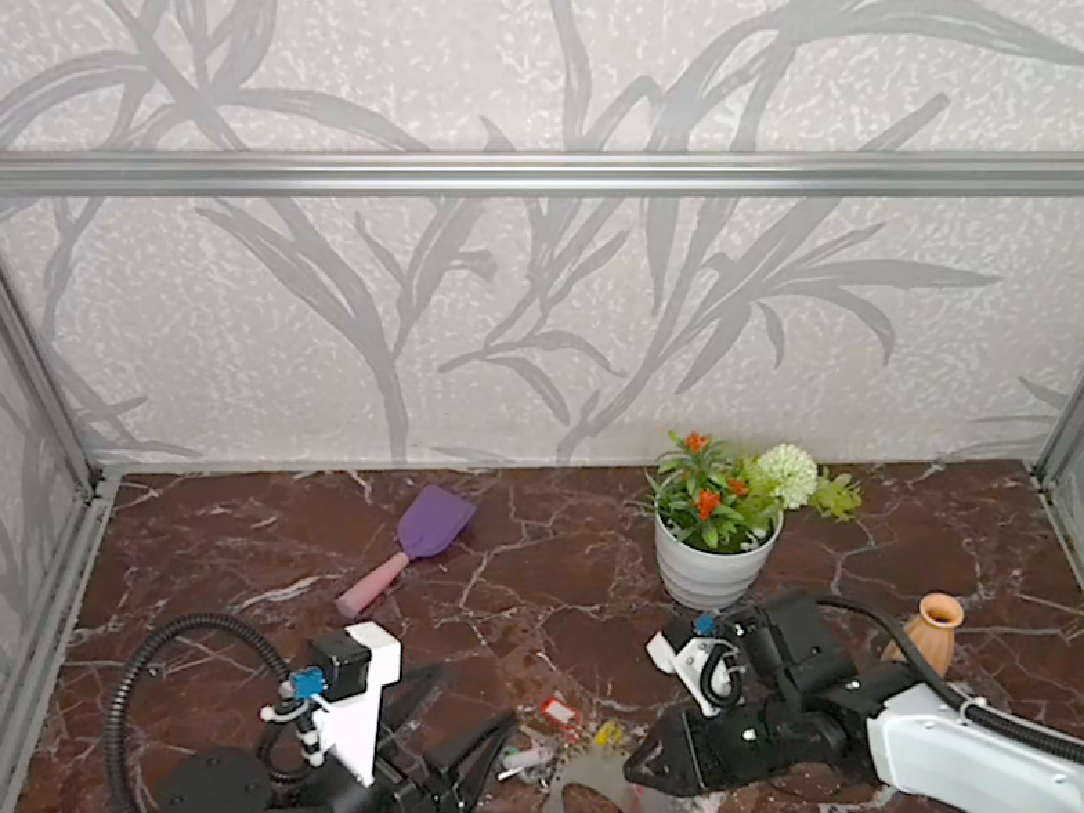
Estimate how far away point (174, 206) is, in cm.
100.7
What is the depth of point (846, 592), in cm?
111.5
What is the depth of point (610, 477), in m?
1.230
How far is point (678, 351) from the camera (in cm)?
115.4
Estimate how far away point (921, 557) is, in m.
1.159
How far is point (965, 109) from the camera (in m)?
0.942
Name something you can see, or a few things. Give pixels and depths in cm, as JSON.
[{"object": "purple pink toy spatula", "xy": [436, 519], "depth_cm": 117.5}, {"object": "white pot with flowers", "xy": [716, 519], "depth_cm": 99.5}]
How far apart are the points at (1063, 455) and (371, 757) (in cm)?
100.4
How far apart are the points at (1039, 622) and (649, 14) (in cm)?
73.0
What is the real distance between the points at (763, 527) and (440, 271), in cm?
43.1
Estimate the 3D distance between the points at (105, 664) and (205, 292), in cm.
40.4
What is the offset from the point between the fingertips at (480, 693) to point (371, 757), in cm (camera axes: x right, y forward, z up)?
-6.1, -8.3, -2.7
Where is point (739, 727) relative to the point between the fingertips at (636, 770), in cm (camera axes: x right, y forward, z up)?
6.9, -9.7, 5.3
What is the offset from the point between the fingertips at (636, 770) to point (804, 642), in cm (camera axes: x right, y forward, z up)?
10.4, -15.2, 12.4
